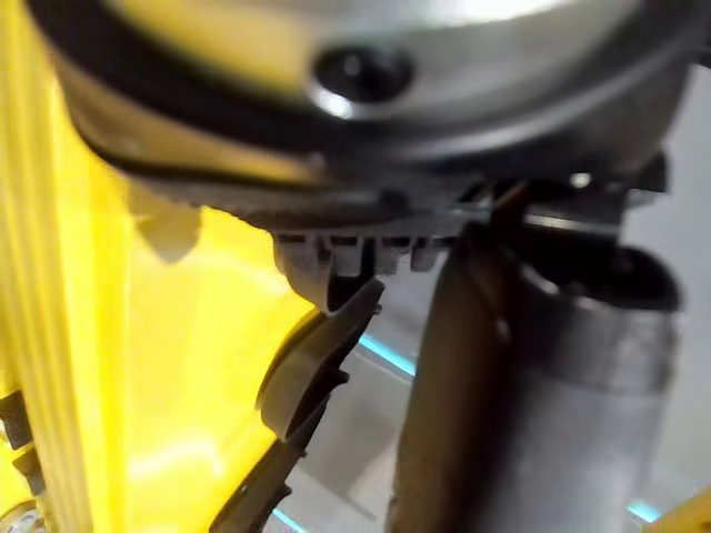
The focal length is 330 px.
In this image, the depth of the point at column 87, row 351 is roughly 126 millimetres.
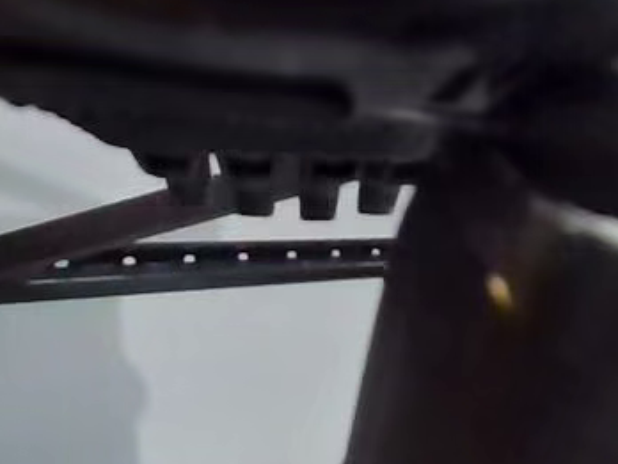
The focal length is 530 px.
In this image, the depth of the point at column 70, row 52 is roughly 46 millimetres.
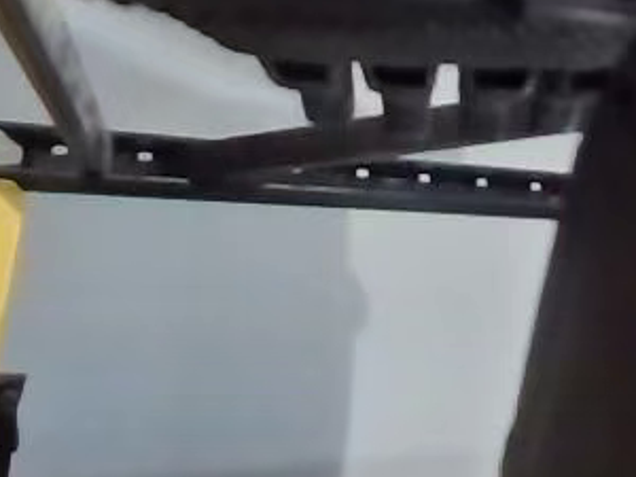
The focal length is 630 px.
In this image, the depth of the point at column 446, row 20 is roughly 56 millimetres.
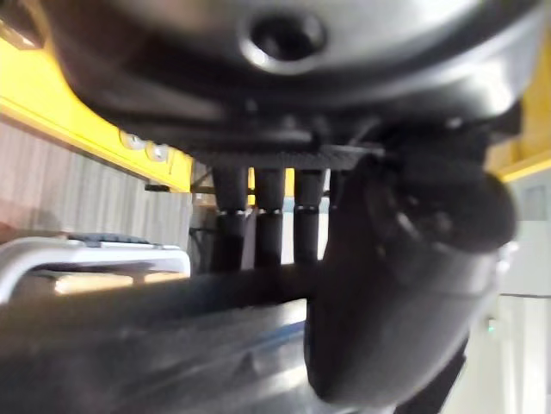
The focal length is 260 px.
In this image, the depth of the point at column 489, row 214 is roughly 42 millimetres.
